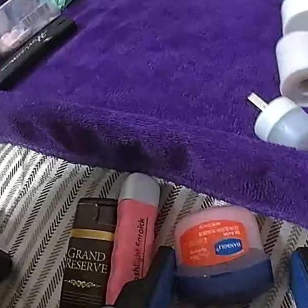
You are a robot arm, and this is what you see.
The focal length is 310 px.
Given the pink tube near [132, 235] and the blue lidded jar near [221, 261], the farther one from the lens is the pink tube.
The black Grand Reserve box near [86, 261] has a depth from the camera of 12.2 centimetres.
When pixel [138, 300] and pixel [57, 48] are compared by camera distance, the farther is pixel [57, 48].
